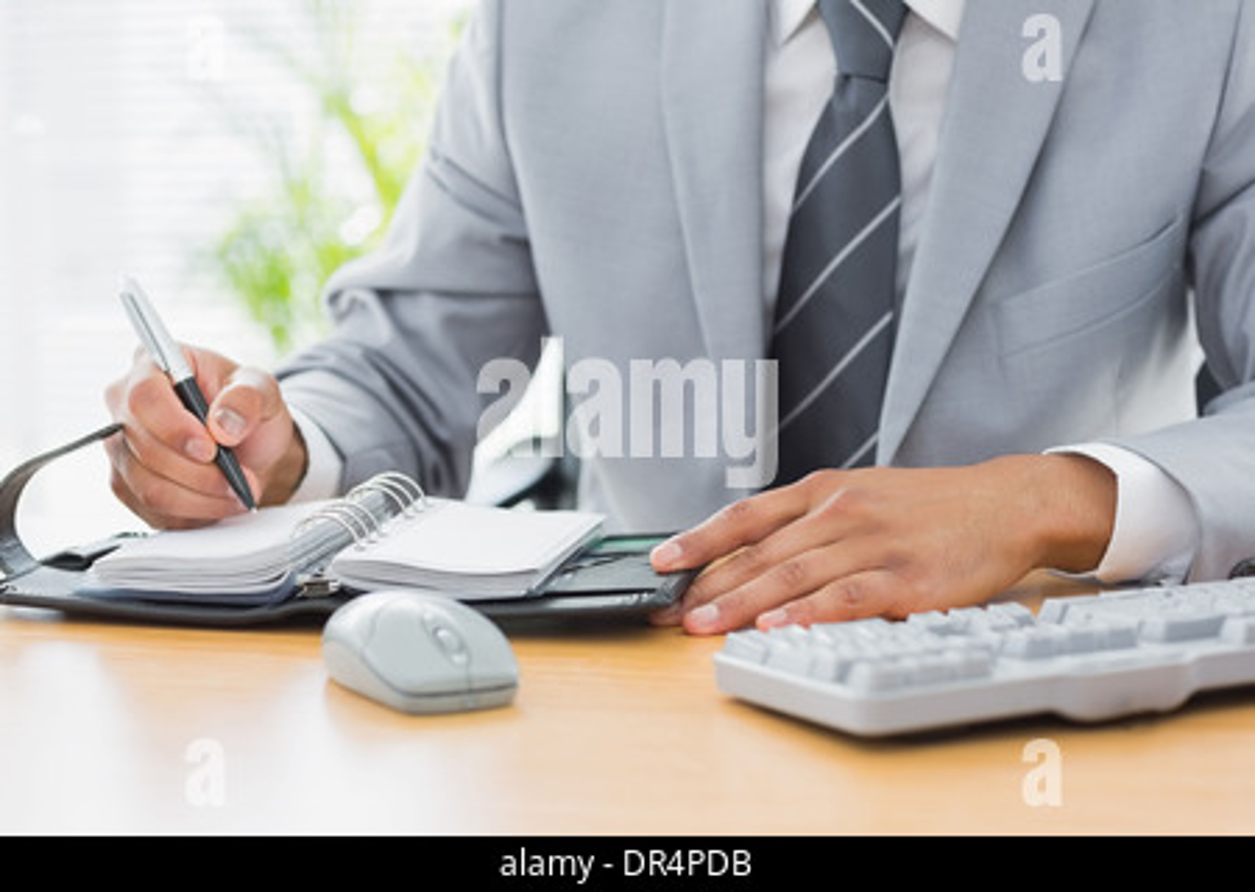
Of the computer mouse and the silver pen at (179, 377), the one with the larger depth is the silver pen.
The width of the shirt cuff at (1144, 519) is 8 cm.
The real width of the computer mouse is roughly 5 cm.
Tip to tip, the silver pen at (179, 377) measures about 15 cm.
